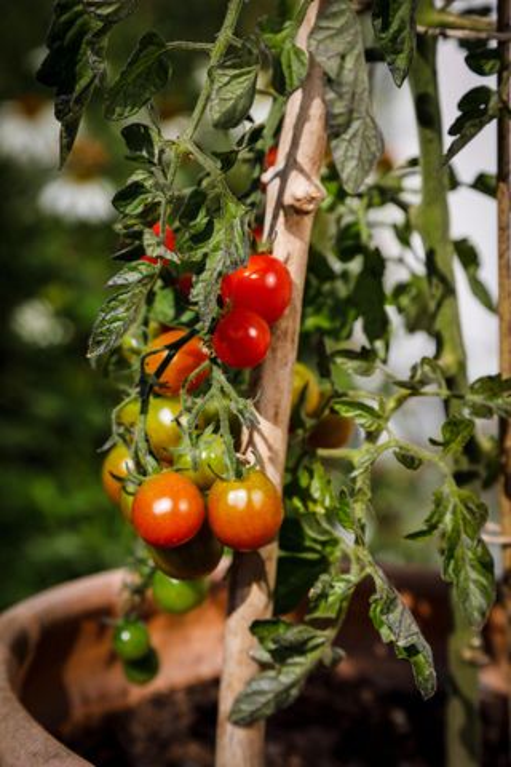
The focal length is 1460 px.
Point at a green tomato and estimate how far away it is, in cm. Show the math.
Pixel: (163, 425)
Edges: (163, 397), (163, 459)
Size in the image = 459 - 397 = 62 px
Physical size ~ 2.5 cm
Depth = focal length * physical size / size in the image = 1460 * 2.5 / 62 = 58.9 cm
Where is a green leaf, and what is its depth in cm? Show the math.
Pixel: (468, 556)
Edges: (460, 491), (476, 628)
Size in the image = sqrt((476 - 460)**2 + (628 - 491)**2) = 138 px
Physical size ~ 5.4 cm
Depth = focal length * physical size / size in the image = 1460 * 5.4 / 138 = 57.1 cm
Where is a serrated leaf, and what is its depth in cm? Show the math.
Pixel: (403, 633)
Edges: (377, 569), (433, 692)
Size in the image = sqrt((433 - 377)**2 + (692 - 569)**2) = 135 px
Physical size ~ 5.0 cm
Depth = focal length * physical size / size in the image = 1460 * 5.0 / 135 = 54.1 cm
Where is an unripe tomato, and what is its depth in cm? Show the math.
Pixel: (245, 512)
Edges: (225, 545), (265, 475)
Size in the image = sqrt((265 - 225)**2 + (545 - 475)**2) = 81 px
Physical size ~ 3.0 cm
Depth = focal length * physical size / size in the image = 1460 * 3.0 / 81 = 54.1 cm
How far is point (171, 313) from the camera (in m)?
0.596
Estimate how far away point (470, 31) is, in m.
0.620
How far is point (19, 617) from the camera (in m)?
0.739
